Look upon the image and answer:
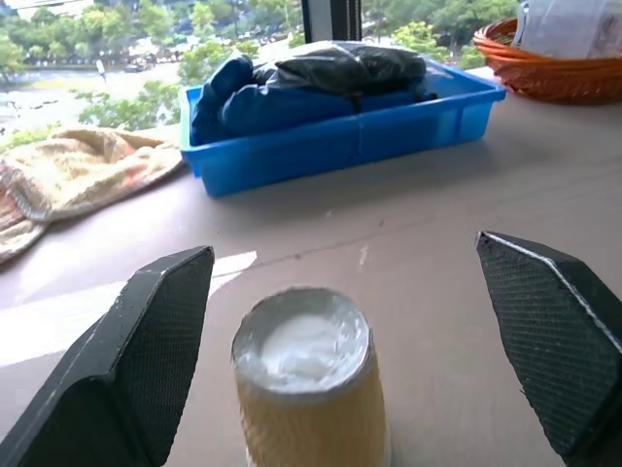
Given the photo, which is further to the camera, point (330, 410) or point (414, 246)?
point (414, 246)

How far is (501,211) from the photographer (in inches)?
12.98

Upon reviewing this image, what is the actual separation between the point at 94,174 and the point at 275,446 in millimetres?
416

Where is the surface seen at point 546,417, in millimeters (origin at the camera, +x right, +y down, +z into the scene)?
(46, 36, 73)

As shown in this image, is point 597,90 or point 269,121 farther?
point 597,90

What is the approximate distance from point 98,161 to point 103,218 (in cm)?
11.3

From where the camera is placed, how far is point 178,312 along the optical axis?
0.077 m

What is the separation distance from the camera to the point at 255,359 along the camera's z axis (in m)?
0.127

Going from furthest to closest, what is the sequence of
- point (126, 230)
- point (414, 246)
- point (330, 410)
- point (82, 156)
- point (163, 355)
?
1. point (82, 156)
2. point (126, 230)
3. point (414, 246)
4. point (330, 410)
5. point (163, 355)

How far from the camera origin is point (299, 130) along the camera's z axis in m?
0.378

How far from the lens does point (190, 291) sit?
8.6 cm

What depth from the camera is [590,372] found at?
62 millimetres

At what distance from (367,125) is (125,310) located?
35.6cm

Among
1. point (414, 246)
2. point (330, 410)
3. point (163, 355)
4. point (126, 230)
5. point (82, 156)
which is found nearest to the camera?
point (163, 355)

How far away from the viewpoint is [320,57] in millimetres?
409

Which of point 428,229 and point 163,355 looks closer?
point 163,355

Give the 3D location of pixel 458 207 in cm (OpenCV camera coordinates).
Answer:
(13.0, -2.3, 33.7)

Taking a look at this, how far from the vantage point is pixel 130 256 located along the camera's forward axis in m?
0.338

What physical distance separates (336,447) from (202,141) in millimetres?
345

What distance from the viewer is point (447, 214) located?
330 millimetres

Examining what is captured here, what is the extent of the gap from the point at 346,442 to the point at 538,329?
7.8 cm

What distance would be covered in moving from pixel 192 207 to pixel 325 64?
205mm

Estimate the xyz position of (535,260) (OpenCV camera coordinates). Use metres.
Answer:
(0.045, 0.005, 0.077)
